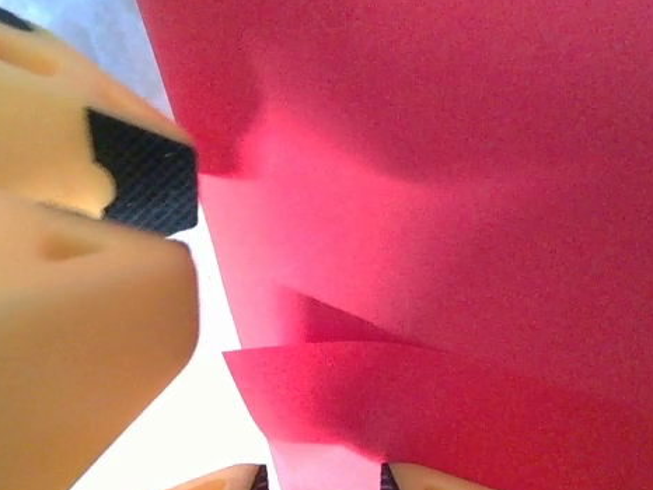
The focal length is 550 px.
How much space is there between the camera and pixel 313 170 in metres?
0.082

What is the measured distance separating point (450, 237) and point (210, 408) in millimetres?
85

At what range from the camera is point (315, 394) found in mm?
93

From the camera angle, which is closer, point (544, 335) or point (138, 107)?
point (544, 335)

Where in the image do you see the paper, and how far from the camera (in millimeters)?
[505, 150], 61 millimeters

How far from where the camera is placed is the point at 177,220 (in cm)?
8.9

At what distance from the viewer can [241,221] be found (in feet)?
0.321

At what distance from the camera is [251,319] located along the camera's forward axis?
0.105 meters

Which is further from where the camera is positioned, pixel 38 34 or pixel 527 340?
pixel 38 34

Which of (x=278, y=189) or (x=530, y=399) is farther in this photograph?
(x=278, y=189)

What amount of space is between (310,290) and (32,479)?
50mm

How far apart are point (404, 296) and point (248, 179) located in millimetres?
34

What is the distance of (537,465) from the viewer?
0.070m

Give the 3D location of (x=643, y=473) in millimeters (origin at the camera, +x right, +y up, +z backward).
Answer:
(36, -26, -60)

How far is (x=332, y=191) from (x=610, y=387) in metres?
0.044

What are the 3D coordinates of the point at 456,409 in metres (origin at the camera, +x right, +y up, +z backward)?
(0.018, -0.023, -0.077)

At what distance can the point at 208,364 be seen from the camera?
0.125 m

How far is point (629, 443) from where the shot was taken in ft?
0.199
